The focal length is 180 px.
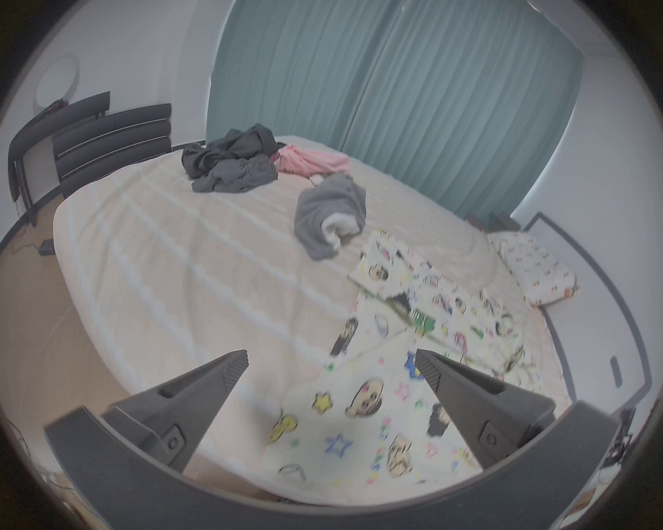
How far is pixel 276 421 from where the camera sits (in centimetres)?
13.5

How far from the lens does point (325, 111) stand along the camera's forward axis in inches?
47.72

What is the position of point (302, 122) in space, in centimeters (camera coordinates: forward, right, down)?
(132.5, -24.8, -126.4)

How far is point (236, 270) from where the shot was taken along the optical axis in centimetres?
24.3

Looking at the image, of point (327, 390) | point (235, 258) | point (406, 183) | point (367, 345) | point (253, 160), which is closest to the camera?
point (327, 390)

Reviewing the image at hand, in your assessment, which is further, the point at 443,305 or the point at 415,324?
the point at 443,305

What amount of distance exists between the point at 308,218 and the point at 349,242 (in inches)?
4.55

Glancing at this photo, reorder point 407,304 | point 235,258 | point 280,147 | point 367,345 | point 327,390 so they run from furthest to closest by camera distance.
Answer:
1. point 280,147
2. point 407,304
3. point 235,258
4. point 367,345
5. point 327,390

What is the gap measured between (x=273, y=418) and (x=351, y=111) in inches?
67.98

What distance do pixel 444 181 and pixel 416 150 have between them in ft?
1.166

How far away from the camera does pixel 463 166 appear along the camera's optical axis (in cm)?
114.1

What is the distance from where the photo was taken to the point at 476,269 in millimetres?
549

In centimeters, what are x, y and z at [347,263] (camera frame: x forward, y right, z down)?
(33.7, 3.2, -0.3)

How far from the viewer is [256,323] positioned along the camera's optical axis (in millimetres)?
202

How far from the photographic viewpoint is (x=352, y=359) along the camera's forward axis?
20.4 cm

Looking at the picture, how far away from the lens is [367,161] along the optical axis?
138.4 cm

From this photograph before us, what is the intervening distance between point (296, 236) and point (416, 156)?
1440mm

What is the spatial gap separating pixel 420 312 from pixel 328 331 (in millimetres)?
177

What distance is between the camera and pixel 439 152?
115.2 centimetres

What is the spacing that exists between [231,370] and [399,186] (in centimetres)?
115.6

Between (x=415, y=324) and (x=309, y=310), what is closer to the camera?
(x=309, y=310)

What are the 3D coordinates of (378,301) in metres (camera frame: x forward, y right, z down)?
(0.290, 0.080, 0.061)

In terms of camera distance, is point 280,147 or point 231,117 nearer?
point 280,147
